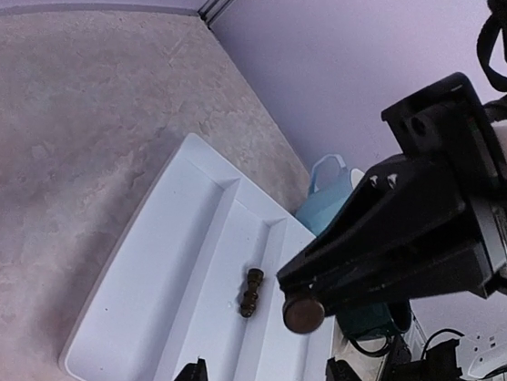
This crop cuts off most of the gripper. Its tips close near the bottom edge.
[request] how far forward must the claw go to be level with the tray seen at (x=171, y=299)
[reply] Around 6.1 in.
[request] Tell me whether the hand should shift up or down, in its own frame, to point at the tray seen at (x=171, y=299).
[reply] Down.
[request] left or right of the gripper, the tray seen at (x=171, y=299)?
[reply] Left.
